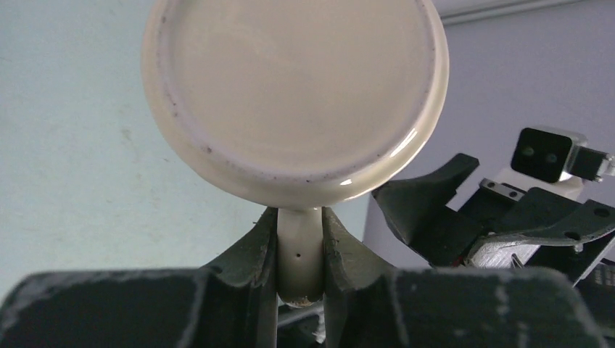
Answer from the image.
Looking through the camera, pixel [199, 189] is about 16.9 in away.
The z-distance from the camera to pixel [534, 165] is 10.2 in.
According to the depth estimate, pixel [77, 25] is 12.1 in from the camera.
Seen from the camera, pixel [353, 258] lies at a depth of 3.2 in.
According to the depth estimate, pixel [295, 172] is 3.6 in from the camera.
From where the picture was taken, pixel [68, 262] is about 12.7 in away.
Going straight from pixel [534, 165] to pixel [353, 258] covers 9.9 in.
